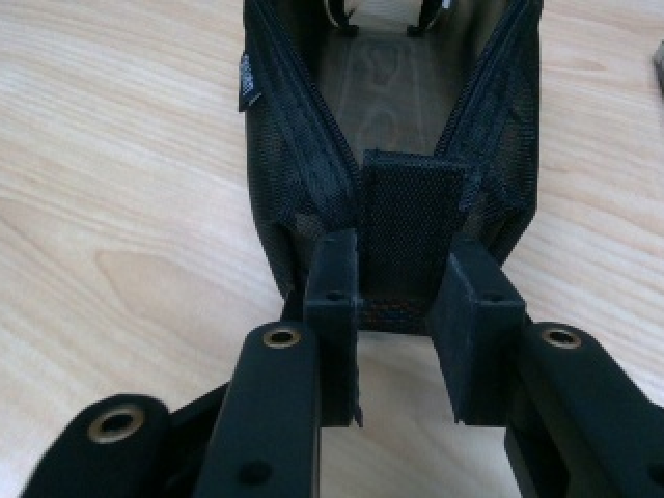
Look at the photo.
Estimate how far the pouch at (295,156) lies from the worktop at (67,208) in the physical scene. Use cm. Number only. 13.3
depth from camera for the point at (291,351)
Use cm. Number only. 6.8
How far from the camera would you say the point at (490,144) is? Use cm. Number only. 9.9
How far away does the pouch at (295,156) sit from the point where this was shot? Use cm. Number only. 9.7
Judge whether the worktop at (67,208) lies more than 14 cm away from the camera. yes
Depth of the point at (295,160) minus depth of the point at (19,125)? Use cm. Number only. -12.1
